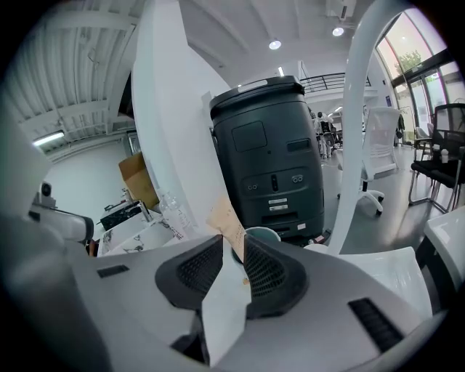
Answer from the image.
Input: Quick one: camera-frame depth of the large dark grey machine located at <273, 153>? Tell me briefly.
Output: Close to 48.6 cm.
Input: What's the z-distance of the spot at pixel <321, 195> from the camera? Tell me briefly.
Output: Close to 51.8 cm.
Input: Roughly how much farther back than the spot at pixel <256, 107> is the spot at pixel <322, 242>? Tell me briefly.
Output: About 11.5 cm.
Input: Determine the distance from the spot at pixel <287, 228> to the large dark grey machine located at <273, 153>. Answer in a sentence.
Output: The distance is about 44.2 cm.
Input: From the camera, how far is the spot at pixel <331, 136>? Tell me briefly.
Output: 257.7 cm from the camera.
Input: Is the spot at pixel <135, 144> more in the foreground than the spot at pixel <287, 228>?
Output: nope
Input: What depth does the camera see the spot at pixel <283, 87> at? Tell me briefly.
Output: Somewhere near 36.0 cm.
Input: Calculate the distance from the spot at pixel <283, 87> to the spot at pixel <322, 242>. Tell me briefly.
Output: Looks like 91.9 cm.
